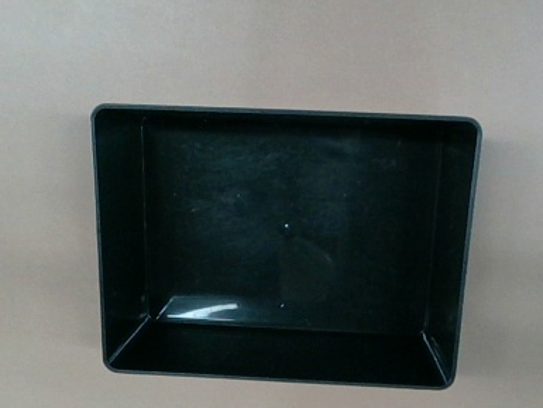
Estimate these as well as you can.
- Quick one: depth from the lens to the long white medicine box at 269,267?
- The camera can't see the long white medicine box from here.
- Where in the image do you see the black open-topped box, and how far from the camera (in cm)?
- 287,113, 47.9 cm
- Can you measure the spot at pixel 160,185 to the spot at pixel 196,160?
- I get 4.6 cm.
